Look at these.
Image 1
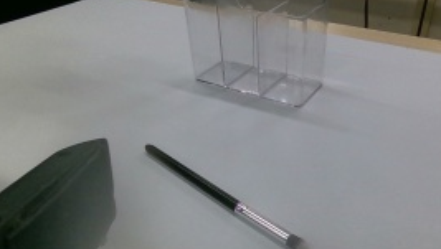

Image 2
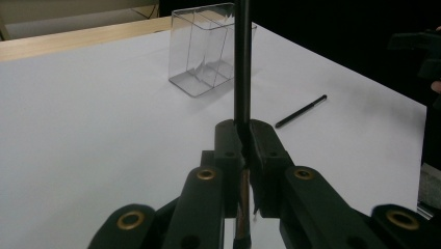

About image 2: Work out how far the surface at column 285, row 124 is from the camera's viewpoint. roughly 12.8 inches
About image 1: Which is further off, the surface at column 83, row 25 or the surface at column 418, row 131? the surface at column 83, row 25
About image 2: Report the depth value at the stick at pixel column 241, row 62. roughly 3.3 inches
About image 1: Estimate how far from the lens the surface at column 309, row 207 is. roughly 8.9 inches
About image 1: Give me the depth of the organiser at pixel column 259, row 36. roughly 12.2 inches
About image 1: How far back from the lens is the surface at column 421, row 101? roughly 12.4 inches
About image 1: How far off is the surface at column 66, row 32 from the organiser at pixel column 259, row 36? roughly 14.4 inches
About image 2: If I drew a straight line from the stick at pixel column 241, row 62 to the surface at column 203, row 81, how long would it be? roughly 9.3 inches
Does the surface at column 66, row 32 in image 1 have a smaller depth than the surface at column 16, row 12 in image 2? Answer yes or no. yes
